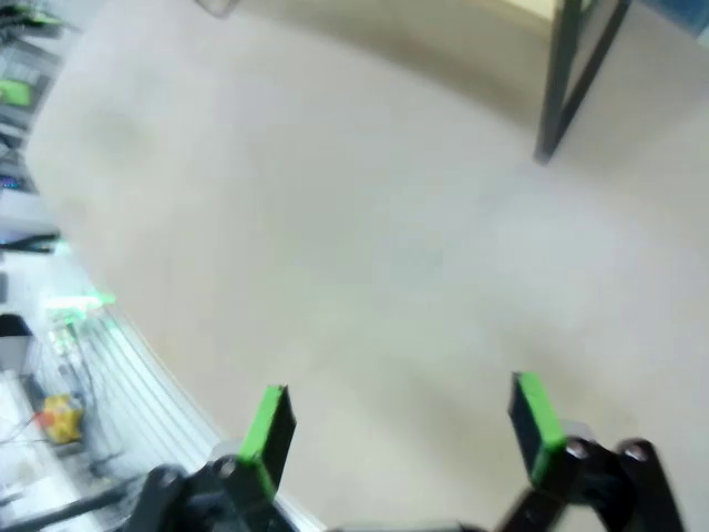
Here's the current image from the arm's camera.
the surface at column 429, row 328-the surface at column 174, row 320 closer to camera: The surface at column 429, row 328.
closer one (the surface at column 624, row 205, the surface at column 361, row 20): The surface at column 624, row 205.
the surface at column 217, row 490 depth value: 8.6 centimetres.
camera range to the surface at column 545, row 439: 9.0 centimetres.
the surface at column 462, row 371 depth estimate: 28.1 centimetres.
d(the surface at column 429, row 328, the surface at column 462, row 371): 4.1 centimetres.
